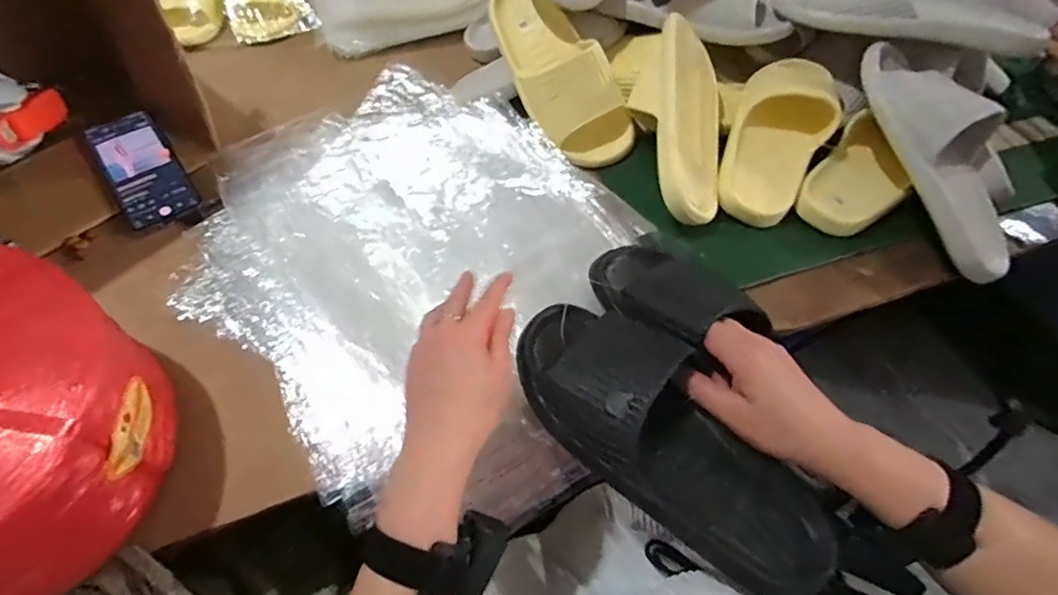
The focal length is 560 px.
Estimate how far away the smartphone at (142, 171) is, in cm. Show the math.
Edges: (116, 119), (169, 222)
Real size across the view ≈ 13.0 cm
Size in pixels = √((169 − 116)² + (222 − 119)²) = 116 px
Depth = focal length × real size / size in pixels = 560 × 13.0 / 116 = 62.8 cm
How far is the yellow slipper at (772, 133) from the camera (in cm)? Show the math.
Edges: (818, 64), (728, 215)
Real size across the view ≈ 19.9 cm
Size in pixels = √((818 − 728)² + (215 − 64)²) = 176 px
Depth = focal length × real size / size in pixels = 560 × 19.9 / 176 = 63.3 cm
